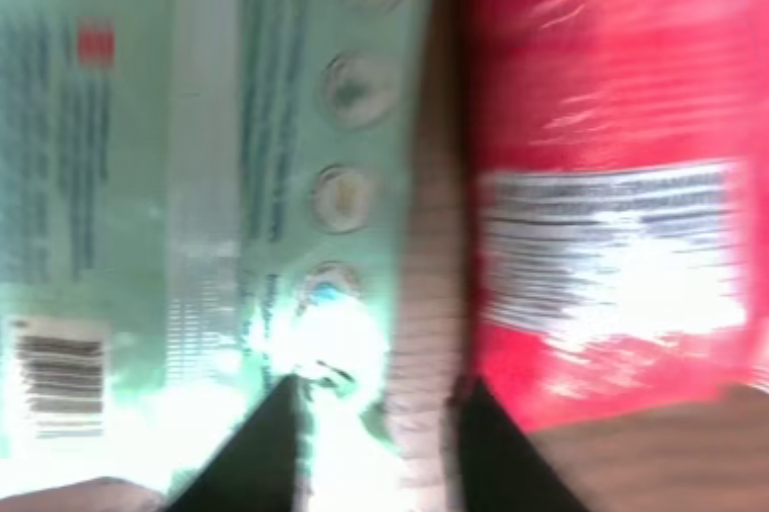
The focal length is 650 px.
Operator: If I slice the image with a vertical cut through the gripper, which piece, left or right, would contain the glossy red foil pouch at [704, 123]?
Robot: right
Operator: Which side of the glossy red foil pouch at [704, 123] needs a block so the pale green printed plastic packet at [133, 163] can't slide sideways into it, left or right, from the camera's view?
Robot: left
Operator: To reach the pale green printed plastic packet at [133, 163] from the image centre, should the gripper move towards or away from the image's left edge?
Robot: towards
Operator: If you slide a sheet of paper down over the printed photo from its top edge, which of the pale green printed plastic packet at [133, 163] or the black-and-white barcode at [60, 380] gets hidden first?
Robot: the pale green printed plastic packet
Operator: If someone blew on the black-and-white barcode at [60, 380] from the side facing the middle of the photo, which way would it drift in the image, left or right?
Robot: left
